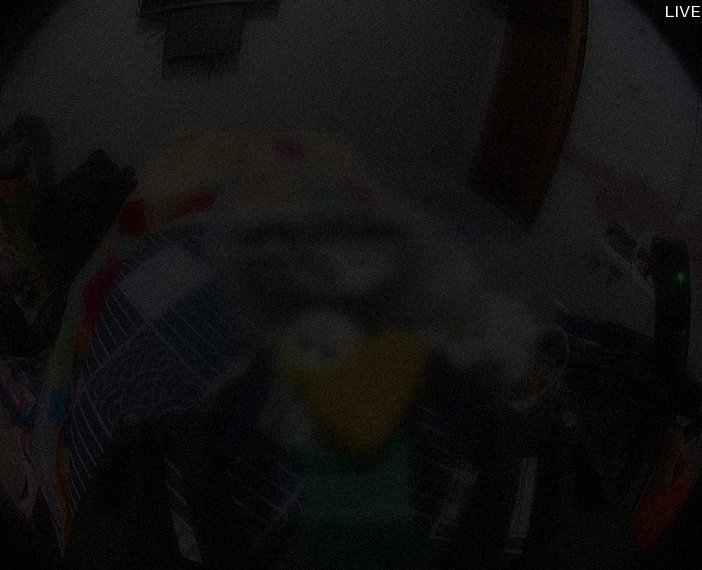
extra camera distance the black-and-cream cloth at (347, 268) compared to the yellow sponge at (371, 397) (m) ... 0.041
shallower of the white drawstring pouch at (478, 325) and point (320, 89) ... white drawstring pouch at (478, 325)
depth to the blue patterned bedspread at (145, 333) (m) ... 0.145
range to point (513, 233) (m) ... 0.218
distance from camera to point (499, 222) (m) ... 0.234
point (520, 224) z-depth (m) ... 1.145
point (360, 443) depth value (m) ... 0.093
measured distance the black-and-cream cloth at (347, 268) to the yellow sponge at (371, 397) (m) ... 0.070
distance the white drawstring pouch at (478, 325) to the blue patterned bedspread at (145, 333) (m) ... 0.212
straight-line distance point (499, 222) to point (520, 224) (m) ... 1.173
